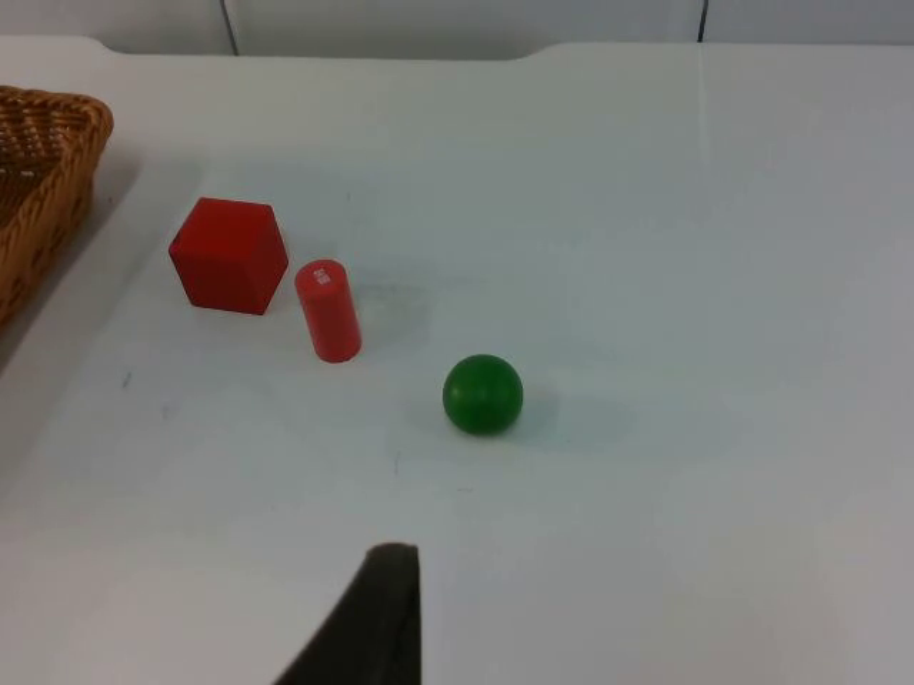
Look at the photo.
grip width for the green ball = 4.2 centimeters
the red block at 226,250 width across = 7.7 centimeters
the red cylinder_width = 2.7 centimeters
the red block at 226,250 distance from the red cylinder at 322,284 = 7.6 centimeters
camera range to the red block at 226,250 = 51.0 centimeters
